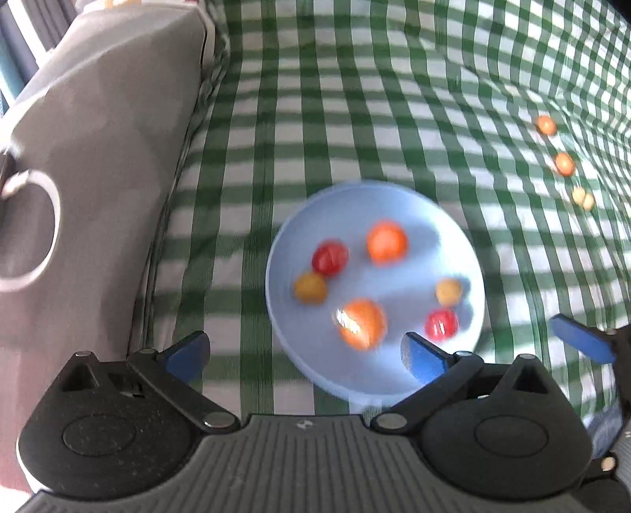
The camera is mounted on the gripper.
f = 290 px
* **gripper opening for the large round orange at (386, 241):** 3.8 cm.
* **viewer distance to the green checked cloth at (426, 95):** 36.8 cm.
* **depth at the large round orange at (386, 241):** 25.2 cm.
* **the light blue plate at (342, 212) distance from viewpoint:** 27.1 cm.
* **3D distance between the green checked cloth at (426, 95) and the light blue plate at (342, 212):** 27.3 cm.
